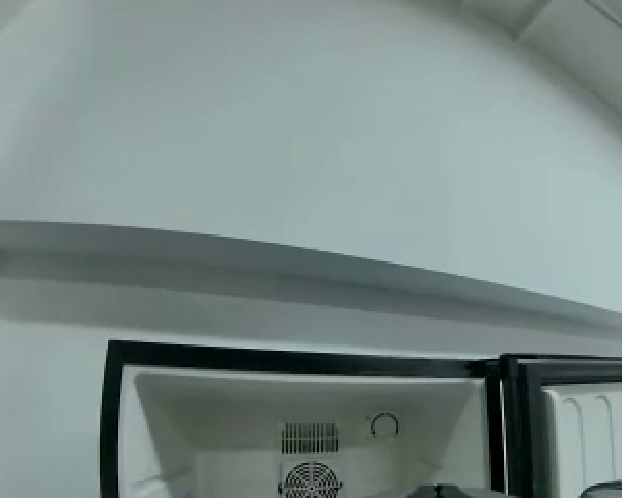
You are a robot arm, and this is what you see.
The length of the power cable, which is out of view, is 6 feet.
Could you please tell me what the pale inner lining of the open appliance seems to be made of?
White plastic

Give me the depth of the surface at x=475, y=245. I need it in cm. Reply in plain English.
The depth at the surface at x=475, y=245 is 67.3cm.

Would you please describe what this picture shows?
The picture shows the upper part of an open fridge-like appliance with a dark frame and a pale interior with vents, standing in front of a plain pale wall with a ledge.

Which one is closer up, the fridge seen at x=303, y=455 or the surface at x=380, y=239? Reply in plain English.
Between the fridge seen at x=303, y=455 and the surface at x=380, y=239, the one that comes first in depth is the fridge seen at x=303, y=455.

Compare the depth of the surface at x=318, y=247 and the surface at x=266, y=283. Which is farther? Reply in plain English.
Of the surface at x=318, y=247 and the surface at x=266, y=283, the one sitting further away is the surface at x=266, y=283.

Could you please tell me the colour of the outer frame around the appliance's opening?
The frame is black.

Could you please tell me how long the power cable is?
6 feet

